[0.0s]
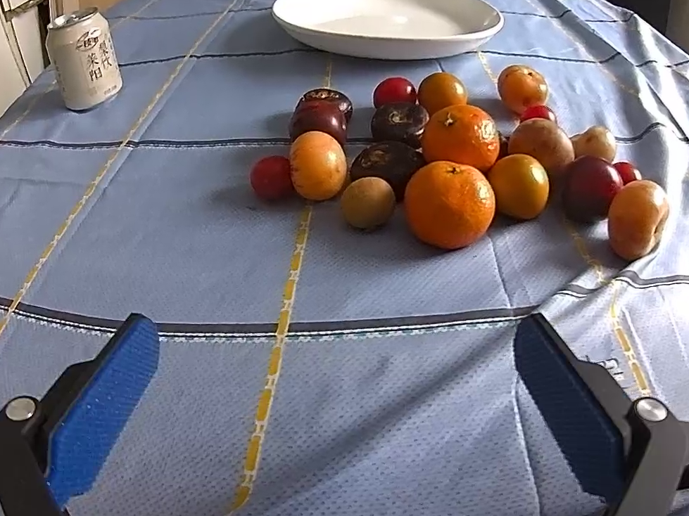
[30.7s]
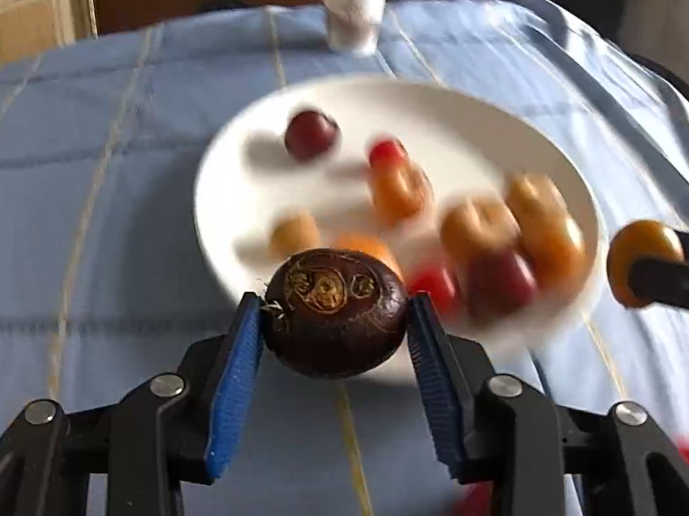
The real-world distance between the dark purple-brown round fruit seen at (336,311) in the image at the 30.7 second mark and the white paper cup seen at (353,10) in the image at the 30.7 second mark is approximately 37.6 centimeters.
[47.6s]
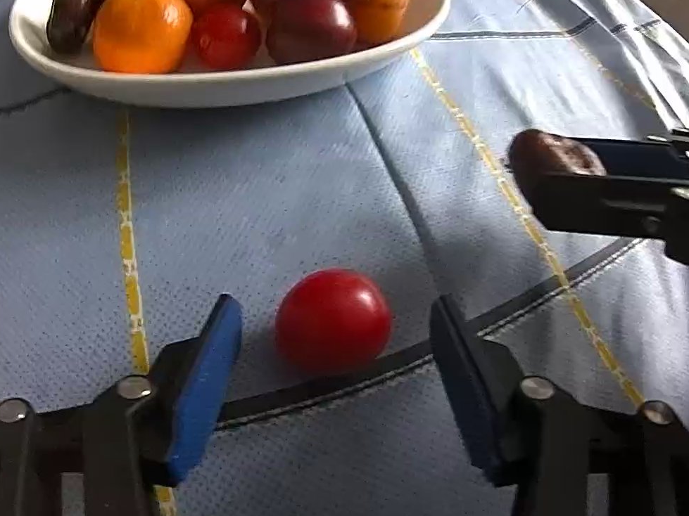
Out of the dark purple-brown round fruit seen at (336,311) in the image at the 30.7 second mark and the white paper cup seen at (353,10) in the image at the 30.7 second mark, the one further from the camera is the white paper cup.
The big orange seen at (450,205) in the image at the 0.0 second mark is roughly 4.7 centimeters across.
